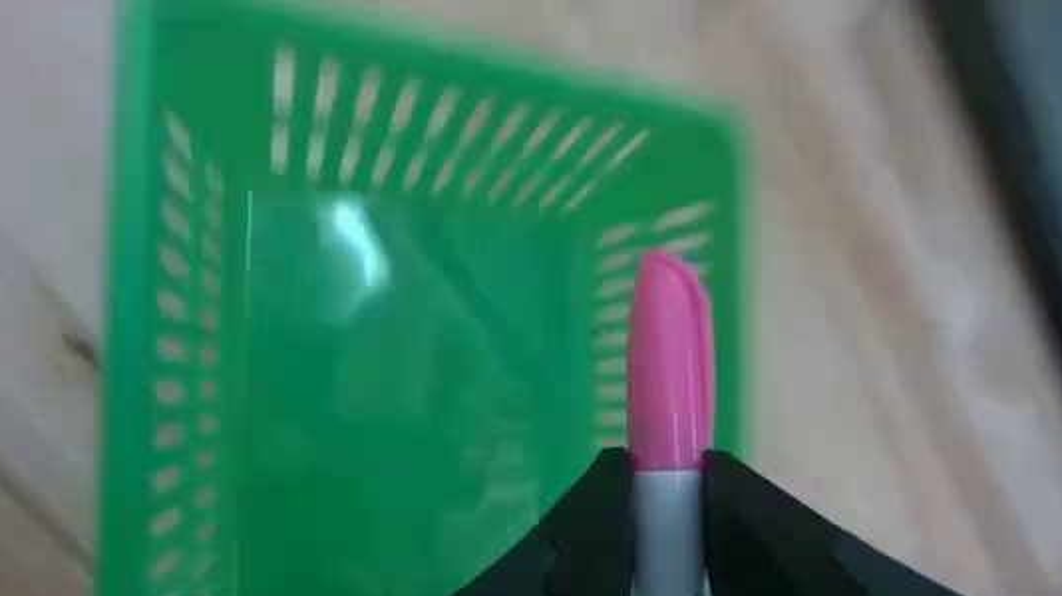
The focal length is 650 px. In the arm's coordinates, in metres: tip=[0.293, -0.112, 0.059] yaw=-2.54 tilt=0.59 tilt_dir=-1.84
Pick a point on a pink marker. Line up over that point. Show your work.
Pink marker: at (671, 318)
Going straight down, the gripper lands at: (518, 430)
Error right in the image ~ -0.002 m
Error up in the image ~ 0.025 m
Image right, in the arm's axes = (cos(yaw), sin(yaw)) = (cos(-2.54), sin(-2.54)) = (-0.824, -0.566)
Image up, in the arm's axes = (-sin(yaw), cos(yaw)) = (0.566, -0.824)
Move = error right * image right + error up * image up = -0.002 * (-0.824, -0.566) + 0.025 * (0.566, -0.824) = (0.016, -0.019) m
Target = tip + move = (0.293, -0.112) + (0.016, -0.019) = (0.309, -0.131) m
Length of the move = sqrt(0.016**2 + (-0.019)**2) = 0.025 m
Already lined up (within 0.02 m)? 0.025 >= 0.02, so no
